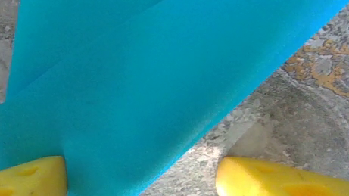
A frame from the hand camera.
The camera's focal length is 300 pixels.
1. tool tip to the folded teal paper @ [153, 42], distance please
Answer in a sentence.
The distance separating the folded teal paper @ [153, 42] from the fingertips is 4.3 cm.
